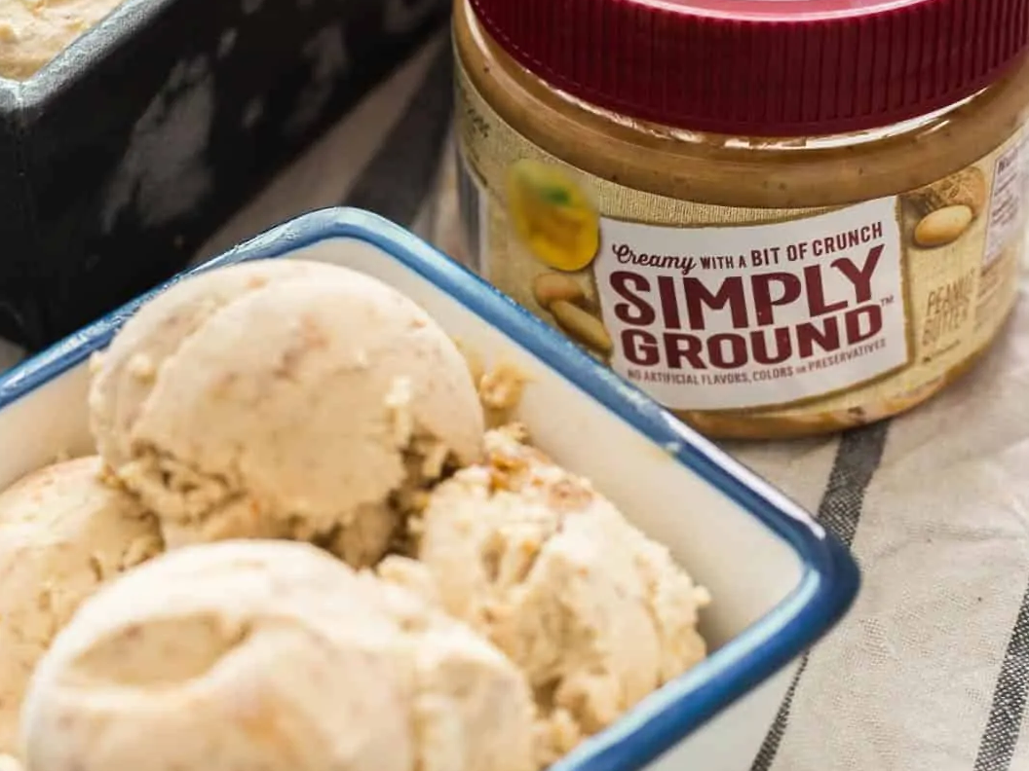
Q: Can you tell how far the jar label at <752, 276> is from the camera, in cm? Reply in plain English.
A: Roughly 43.9 cm.
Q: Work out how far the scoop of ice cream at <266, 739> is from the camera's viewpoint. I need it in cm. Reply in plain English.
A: Looks like 35.0 cm.
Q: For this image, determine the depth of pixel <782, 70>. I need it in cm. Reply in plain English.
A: It's about 42.1 cm away.
